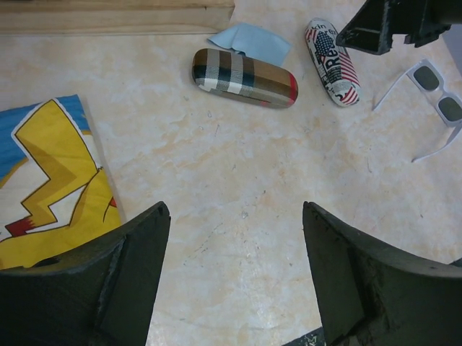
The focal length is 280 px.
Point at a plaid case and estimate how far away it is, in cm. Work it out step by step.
Location: (228, 75)
Opposite edges: (192, 65), (297, 92)
Size in pixels = √((297 - 192)² + (92 - 65)²) = 108 px
Real size ≈ 15.4 cm
Distance = focal length × real size / size in pixels = 280 × 15.4 / 108 = 39.9 cm
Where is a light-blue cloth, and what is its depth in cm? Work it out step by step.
Location: (260, 45)
Opposite edges: (223, 31), (287, 53)
Size in pixels = √((287 - 223)² + (53 - 31)²) = 68 px
Real size ≈ 11.0 cm
Distance = focal length × real size / size in pixels = 280 × 11.0 / 68 = 45.3 cm
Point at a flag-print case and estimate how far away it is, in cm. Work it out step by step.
Location: (330, 59)
Opposite edges: (313, 19), (351, 105)
Size in pixels = √((351 - 313)² + (105 - 19)²) = 94 px
Real size ≈ 16.0 cm
Distance = focal length × real size / size in pixels = 280 × 16.0 / 94 = 47.7 cm
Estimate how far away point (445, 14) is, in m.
0.289
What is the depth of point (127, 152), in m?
0.342
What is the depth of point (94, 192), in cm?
29.8
